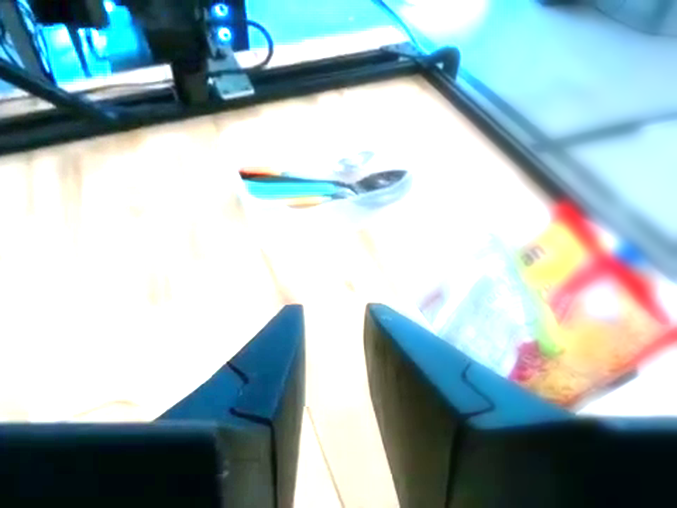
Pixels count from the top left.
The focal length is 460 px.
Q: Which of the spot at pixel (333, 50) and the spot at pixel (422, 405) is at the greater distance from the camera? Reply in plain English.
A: The spot at pixel (333, 50) is the more distant one.
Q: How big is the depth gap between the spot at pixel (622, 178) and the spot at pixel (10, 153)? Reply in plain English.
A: Something like 1.383 metres.
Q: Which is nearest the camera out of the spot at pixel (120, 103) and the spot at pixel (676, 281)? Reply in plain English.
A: the spot at pixel (676, 281)
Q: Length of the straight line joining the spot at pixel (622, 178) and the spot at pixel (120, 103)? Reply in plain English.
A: They're about 1.998 metres apart.
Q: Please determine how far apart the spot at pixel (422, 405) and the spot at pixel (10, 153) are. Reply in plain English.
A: I'd say 0.727 metres.
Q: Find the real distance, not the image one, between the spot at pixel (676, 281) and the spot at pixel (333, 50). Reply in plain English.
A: Roughly 0.608 metres.
